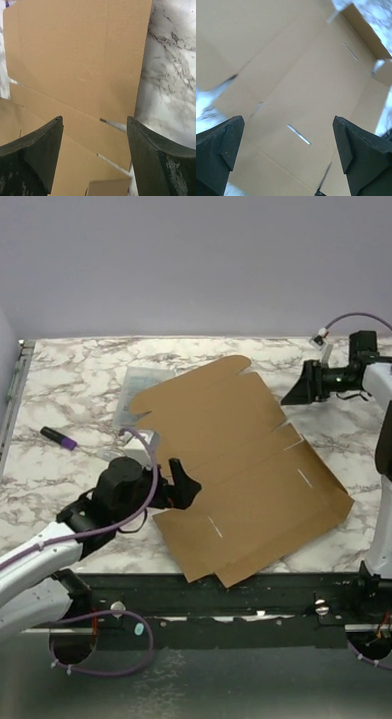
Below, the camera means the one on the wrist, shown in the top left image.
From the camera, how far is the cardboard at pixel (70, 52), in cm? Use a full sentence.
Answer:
The cardboard at pixel (70, 52) lies at roughly 25.4 centimetres from the camera.
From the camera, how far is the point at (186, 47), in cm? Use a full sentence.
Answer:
The point at (186, 47) lies at roughly 17.6 centimetres from the camera.
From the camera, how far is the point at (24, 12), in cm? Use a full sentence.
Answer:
The point at (24, 12) lies at roughly 32.3 centimetres from the camera.
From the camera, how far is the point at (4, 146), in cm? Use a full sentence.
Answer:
The point at (4, 146) lies at roughly 8.3 centimetres from the camera.
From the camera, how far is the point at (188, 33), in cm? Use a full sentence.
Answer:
The point at (188, 33) lies at roughly 17.5 centimetres from the camera.
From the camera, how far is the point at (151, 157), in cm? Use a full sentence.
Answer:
The point at (151, 157) lies at roughly 7.5 centimetres from the camera.
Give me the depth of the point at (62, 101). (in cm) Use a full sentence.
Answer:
The image puts the point at (62, 101) at a depth of 29.7 centimetres.
